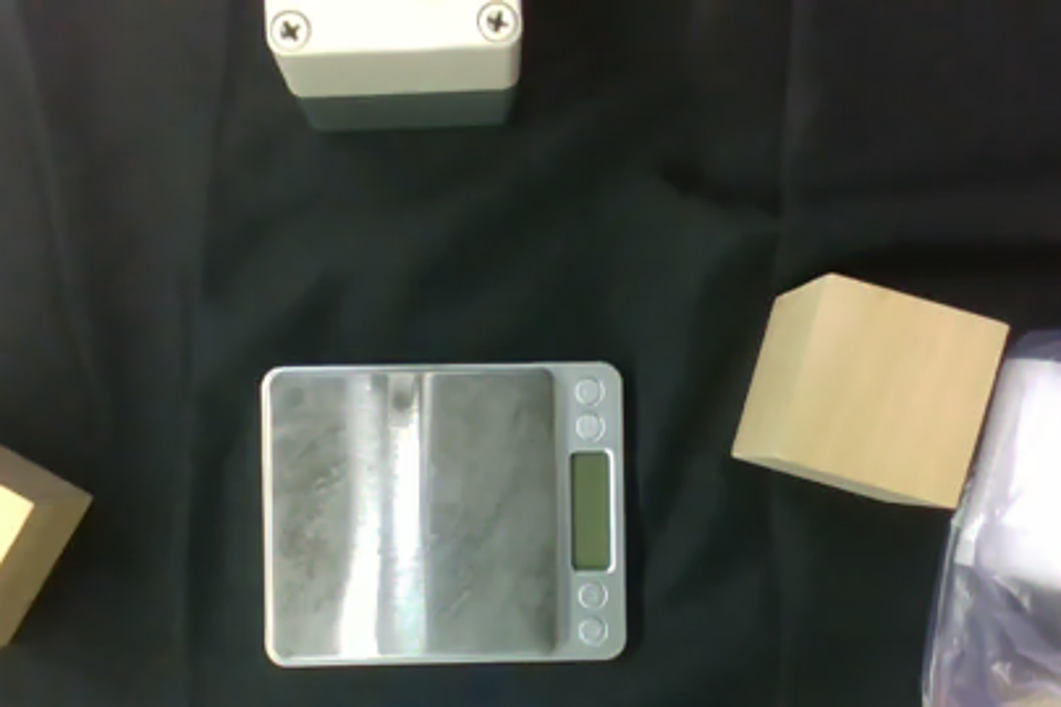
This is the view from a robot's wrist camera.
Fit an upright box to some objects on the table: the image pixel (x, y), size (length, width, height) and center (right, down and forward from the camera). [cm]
- wooden block: [857, 386], [6.6, 6.3, 5.5], [10.7, 1.5, 39.9] cm

